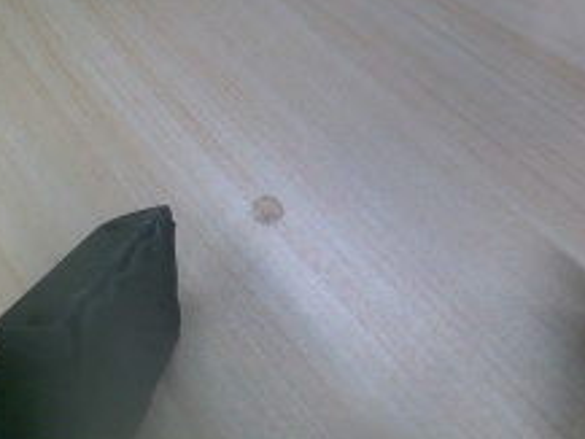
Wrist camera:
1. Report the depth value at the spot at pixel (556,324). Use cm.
roughly 10.1 centimeters
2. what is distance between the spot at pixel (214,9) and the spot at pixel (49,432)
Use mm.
roughly 109 millimeters
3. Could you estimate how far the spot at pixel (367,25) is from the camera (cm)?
roughly 13.8 centimeters
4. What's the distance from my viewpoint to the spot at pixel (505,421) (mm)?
roughly 95 millimeters
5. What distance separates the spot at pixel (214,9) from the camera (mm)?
roughly 145 millimeters
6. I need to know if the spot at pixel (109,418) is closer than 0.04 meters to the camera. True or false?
false
